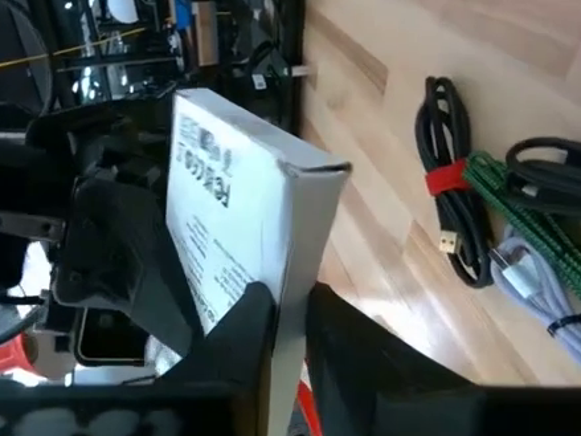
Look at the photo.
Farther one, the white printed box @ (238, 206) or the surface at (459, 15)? The surface at (459, 15) is further away.
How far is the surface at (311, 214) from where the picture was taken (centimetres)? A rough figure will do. 9 centimetres or so.
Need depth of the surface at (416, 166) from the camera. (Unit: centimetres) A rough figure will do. 33 centimetres.
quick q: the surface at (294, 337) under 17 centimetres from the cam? yes
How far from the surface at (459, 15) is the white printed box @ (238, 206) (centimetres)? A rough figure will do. Looks like 22 centimetres.
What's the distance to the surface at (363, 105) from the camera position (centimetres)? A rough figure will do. Depth: 41 centimetres.
